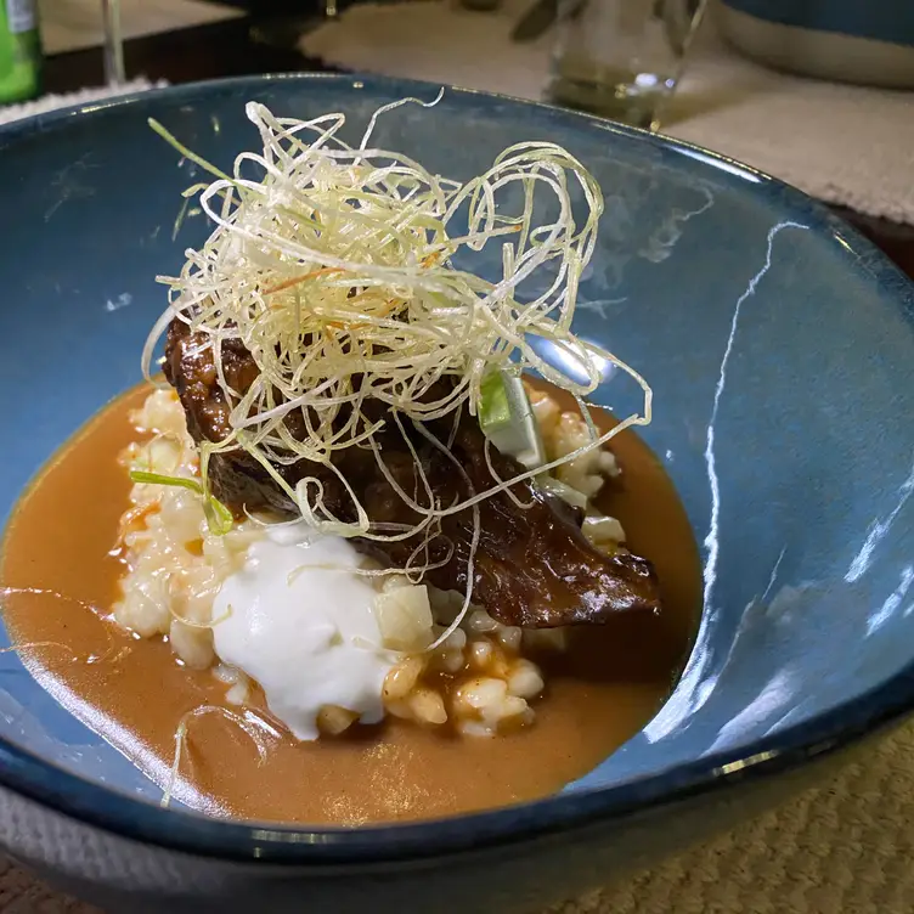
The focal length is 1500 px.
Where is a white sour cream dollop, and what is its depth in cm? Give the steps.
Location: (303, 628)
Edge pixels: (266, 534), (361, 721)
Span in pixels = sqrt((361 - 266)**2 + (721 - 534)**2) = 210 px
Real span ~ 3.7 cm
Depth = focal length * real span / span in pixels = 1500 * 3.7 / 210 = 26.4 cm
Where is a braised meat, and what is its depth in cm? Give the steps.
Location: (511, 532)
Edge pixels: (168, 379), (656, 609)
Span in pixels = sqrt((656 - 168)**2 + (609 - 379)**2) = 539 px
Real span ~ 9.9 cm
Depth = focal length * real span / span in pixels = 1500 * 9.9 / 539 = 27.6 cm
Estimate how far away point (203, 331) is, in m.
0.277
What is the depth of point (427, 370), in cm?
26.8
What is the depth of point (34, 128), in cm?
33.3
